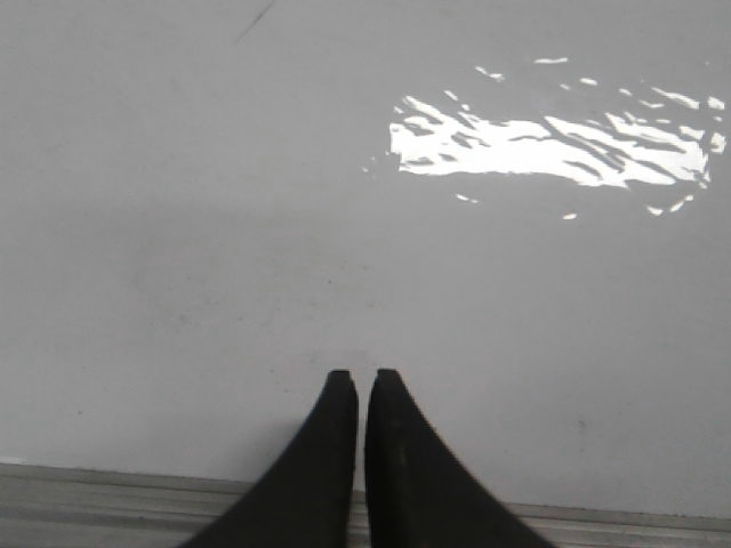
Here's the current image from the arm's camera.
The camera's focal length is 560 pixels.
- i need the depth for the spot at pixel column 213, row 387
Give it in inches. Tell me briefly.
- 6.6 inches.
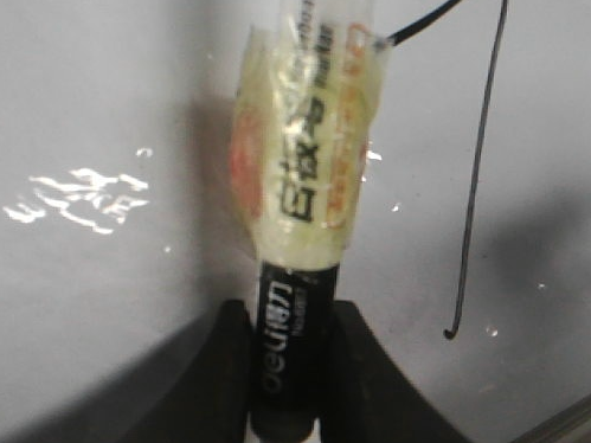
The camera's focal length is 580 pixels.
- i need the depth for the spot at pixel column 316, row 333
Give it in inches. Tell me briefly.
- 4.3 inches.
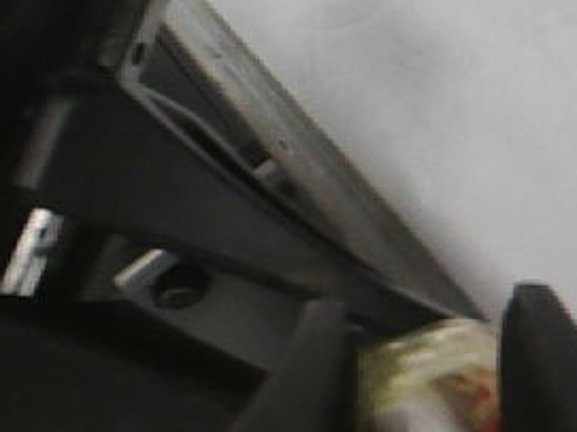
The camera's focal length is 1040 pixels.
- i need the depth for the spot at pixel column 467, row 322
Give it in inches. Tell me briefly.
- 5.0 inches.
